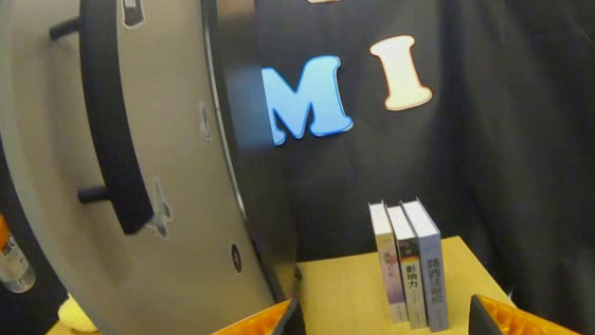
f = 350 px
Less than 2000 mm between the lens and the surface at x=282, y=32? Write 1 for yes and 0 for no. 1
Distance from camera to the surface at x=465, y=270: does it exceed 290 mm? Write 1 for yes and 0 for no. 1
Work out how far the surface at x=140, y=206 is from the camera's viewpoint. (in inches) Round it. 6 in from the camera.
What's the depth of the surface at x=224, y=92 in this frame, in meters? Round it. Estimated at 0.44 m.
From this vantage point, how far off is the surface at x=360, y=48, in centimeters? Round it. About 102 cm.
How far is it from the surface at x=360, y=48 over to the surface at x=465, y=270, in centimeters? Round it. Looks like 81 cm.
